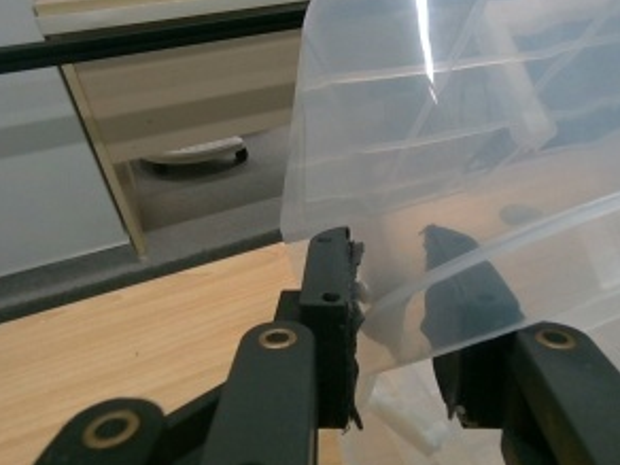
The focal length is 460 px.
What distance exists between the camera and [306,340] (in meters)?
0.07

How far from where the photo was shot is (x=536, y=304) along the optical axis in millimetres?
73

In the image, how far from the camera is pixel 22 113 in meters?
1.18

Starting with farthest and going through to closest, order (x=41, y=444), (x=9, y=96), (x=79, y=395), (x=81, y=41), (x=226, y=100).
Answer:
(x=226, y=100) → (x=9, y=96) → (x=81, y=41) → (x=79, y=395) → (x=41, y=444)

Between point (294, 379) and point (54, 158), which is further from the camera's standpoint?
point (54, 158)

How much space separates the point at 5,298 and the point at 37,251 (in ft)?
0.54

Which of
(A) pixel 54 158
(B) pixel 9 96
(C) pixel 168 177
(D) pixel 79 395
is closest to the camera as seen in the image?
(D) pixel 79 395

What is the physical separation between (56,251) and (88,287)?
5.54 inches

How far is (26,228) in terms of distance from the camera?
4.363ft

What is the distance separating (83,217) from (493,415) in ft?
4.81

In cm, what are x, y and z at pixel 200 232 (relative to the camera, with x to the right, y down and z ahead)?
(-36.6, 0.0, 159.3)

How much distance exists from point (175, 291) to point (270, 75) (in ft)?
3.46

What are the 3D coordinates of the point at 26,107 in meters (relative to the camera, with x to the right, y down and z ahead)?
(-0.689, -0.306, 1.173)

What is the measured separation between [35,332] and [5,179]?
1.01 meters

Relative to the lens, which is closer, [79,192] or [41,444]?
[41,444]

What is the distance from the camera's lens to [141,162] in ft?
6.77

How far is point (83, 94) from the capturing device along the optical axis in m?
1.23

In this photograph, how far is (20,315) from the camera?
1.34 metres

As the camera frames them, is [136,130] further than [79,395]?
Yes

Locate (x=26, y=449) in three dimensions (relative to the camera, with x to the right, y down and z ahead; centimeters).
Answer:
(-19.6, 15.1, 33.0)

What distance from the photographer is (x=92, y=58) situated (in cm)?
90.9

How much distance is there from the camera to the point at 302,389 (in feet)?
0.20

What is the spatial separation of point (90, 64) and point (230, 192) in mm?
696
